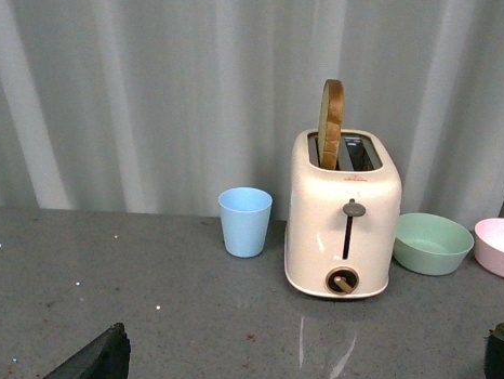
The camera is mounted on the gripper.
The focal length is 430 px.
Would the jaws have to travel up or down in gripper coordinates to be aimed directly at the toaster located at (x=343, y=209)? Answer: down
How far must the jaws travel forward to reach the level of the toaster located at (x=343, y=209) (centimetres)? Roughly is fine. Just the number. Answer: 35
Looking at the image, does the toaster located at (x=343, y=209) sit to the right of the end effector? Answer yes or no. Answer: Yes
